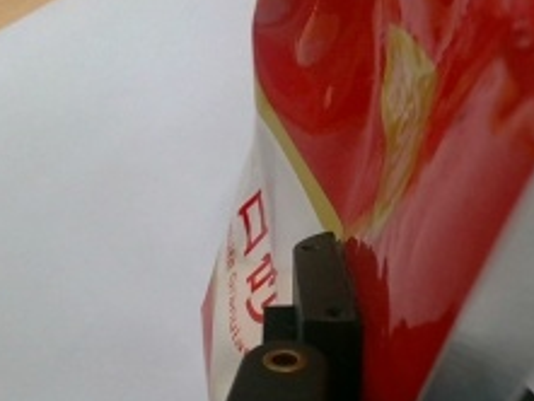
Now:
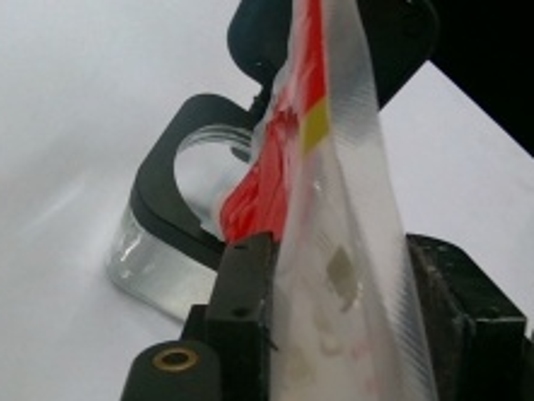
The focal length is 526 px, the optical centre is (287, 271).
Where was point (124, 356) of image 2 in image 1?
hidden
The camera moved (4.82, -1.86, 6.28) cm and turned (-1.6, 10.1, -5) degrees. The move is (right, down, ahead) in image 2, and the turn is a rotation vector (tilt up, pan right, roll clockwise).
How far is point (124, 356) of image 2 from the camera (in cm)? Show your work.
In image 1: hidden, so can't triangulate
Depth ≈ 25.5 cm
